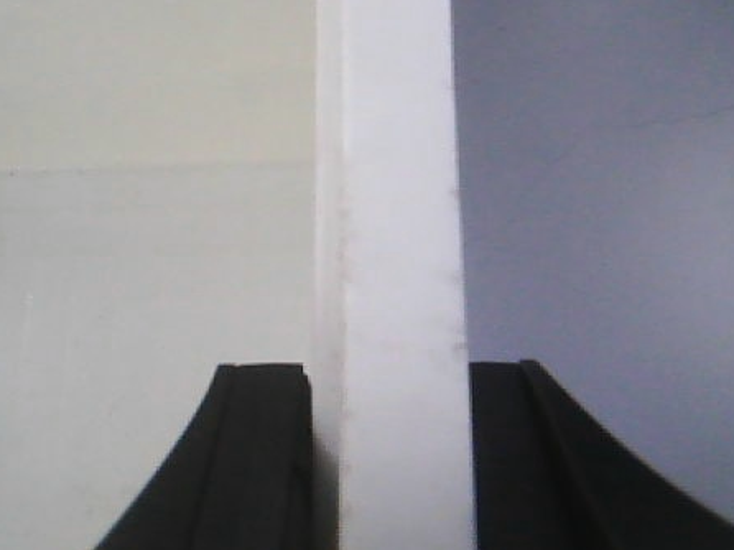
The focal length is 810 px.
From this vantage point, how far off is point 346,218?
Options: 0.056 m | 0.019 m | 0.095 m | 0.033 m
0.095 m
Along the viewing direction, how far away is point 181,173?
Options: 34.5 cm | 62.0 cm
34.5 cm
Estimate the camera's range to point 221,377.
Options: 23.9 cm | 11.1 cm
11.1 cm
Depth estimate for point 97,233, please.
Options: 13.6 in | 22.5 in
13.6 in
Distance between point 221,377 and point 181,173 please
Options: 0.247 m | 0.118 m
0.247 m
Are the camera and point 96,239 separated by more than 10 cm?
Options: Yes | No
Yes
